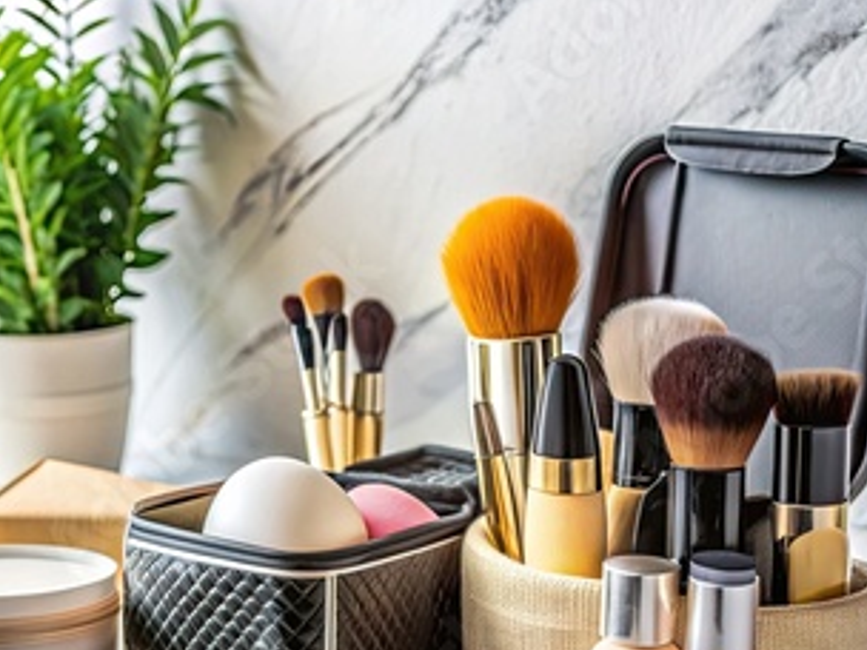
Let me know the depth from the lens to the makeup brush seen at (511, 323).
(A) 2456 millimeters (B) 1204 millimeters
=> B
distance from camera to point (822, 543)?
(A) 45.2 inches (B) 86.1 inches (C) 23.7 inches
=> A
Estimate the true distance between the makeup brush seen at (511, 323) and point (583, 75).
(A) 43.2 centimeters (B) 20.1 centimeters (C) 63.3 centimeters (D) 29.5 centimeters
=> D
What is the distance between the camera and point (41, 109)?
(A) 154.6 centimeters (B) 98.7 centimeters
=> A
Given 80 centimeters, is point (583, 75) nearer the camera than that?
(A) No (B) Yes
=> A
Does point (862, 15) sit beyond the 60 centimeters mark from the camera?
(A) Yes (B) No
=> A
